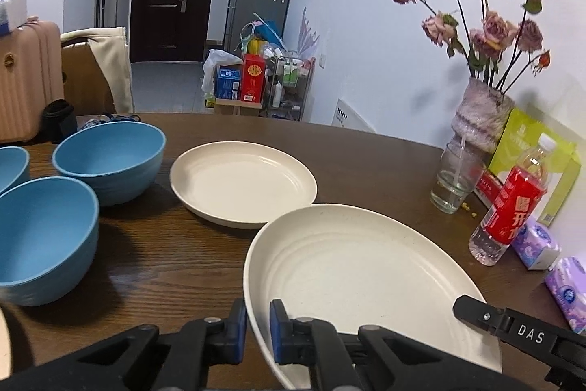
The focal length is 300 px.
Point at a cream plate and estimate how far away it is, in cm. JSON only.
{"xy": [241, 185], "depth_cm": 43.0}
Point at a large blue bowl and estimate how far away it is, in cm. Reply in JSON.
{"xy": [117, 158], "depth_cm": 40.7}
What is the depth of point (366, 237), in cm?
24.2
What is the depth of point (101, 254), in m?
0.308
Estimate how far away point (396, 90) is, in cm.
102.4
